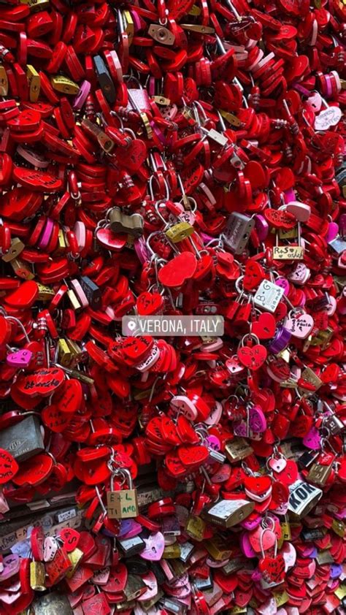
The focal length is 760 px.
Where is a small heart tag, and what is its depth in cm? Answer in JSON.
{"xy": [178, 270], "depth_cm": 88.1}
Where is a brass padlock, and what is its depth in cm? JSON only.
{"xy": [228, 512], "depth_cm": 93.6}
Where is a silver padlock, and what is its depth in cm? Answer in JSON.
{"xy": [238, 231], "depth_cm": 97.5}
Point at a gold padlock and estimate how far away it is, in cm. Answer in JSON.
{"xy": [122, 498], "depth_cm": 85.8}
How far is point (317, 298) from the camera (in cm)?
108.3
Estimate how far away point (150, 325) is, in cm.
89.5
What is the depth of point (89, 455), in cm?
87.7
